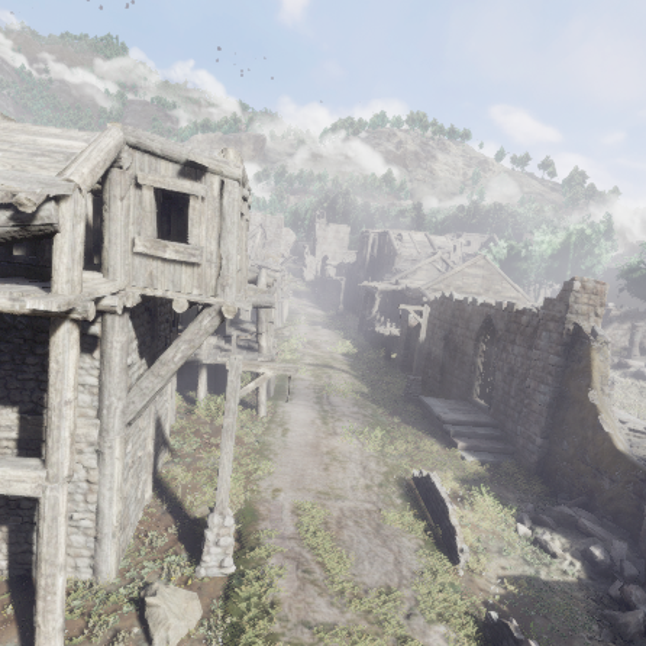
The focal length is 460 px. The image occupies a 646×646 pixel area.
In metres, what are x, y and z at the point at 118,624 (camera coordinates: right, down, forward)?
(-3.91, 5.73, 8.64)

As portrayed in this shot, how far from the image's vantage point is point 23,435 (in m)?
8.90

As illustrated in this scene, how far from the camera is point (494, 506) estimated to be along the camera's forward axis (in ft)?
45.7

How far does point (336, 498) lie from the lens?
13261mm

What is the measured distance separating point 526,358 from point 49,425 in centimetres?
1633

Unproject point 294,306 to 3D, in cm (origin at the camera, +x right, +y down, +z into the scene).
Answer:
(-381, -216, 5964)

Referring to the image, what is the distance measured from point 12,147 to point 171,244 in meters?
3.00

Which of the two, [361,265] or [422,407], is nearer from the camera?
[422,407]

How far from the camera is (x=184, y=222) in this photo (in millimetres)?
13176

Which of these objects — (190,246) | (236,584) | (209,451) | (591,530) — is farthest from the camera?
(209,451)

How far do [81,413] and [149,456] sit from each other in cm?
330

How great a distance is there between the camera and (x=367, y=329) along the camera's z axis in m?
39.9

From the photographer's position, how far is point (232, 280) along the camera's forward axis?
9.22 m

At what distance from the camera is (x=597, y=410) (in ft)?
47.4

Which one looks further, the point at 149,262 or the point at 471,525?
the point at 471,525

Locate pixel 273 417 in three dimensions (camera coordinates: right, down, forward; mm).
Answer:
(-2041, 3776, 18427)

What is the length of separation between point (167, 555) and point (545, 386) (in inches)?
512

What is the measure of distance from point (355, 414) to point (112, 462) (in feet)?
39.2

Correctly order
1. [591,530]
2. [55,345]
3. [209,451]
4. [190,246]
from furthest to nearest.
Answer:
[209,451]
[591,530]
[190,246]
[55,345]

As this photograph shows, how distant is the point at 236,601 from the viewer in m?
9.38

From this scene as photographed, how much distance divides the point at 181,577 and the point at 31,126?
9.55 m

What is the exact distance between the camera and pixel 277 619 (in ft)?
29.6

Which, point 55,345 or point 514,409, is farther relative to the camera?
point 514,409
